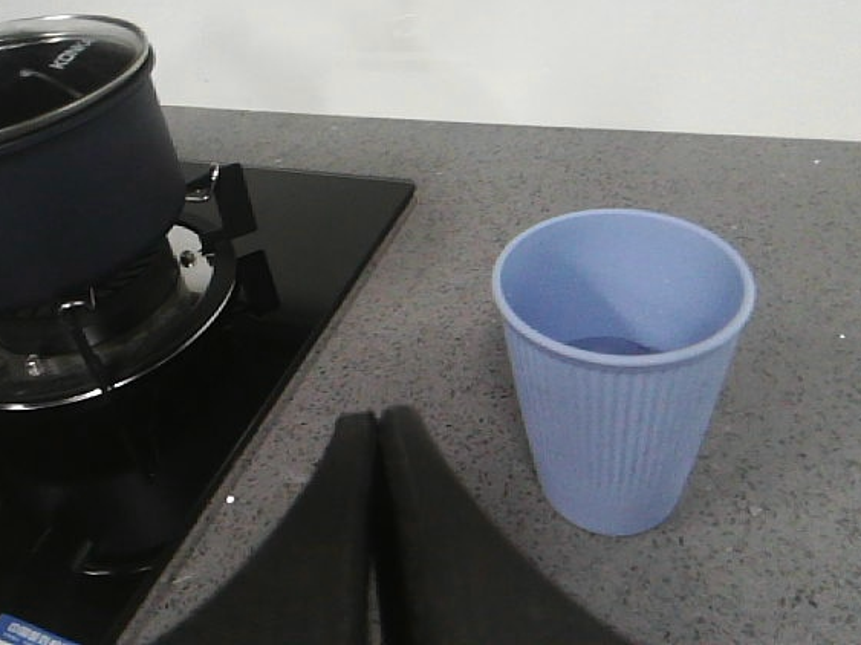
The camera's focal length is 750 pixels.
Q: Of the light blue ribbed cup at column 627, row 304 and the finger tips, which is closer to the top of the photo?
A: The light blue ribbed cup at column 627, row 304
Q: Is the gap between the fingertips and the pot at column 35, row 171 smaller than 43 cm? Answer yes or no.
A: Yes
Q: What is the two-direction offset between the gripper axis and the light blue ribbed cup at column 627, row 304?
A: Right by 9.8 cm / down by 4.9 cm
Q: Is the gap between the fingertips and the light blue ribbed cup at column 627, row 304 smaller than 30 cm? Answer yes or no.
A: Yes
